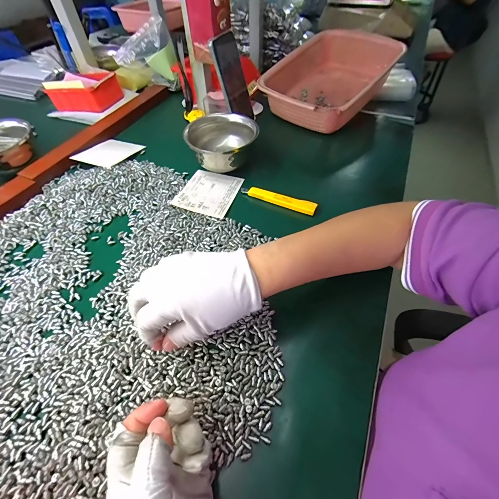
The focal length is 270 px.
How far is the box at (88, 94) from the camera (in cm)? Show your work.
Edge pixels: (50, 99), (121, 88)
Actual span across the view ≈ 16.7 cm
Span in pixels = √((121 − 50)² + (99 − 88)²) = 72 px
Depth = focal length × actual span ÷ span in pixels = 270 × 16.7 ÷ 72 = 62.6 cm
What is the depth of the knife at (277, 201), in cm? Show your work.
Edge pixels: (247, 191), (315, 210)
Actual span across the view ≈ 11.5 cm
Span in pixels = √((315 − 247)² + (210 − 191)²) = 71 px
Depth = focal length × actual span ÷ span in pixels = 270 × 11.5 ÷ 71 = 43.7 cm
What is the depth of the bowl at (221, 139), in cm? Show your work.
Edge pixels: (183, 134), (258, 134)
Actual span across the view ≈ 13.6 cm
Span in pixels = 258 − 183 = 75 px
Depth = focal length × actual span ÷ span in pixels = 270 × 13.6 ÷ 75 = 49.0 cm
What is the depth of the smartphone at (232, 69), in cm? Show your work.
Edge pixels: (227, 30), (252, 119)
Actual span across the view ≈ 17.9 cm
Span in pixels = √((252 − 227)² + (119 − 30)²) = 92 px
Depth = focal length × actual span ÷ span in pixels = 270 × 17.9 ÷ 92 = 52.5 cm
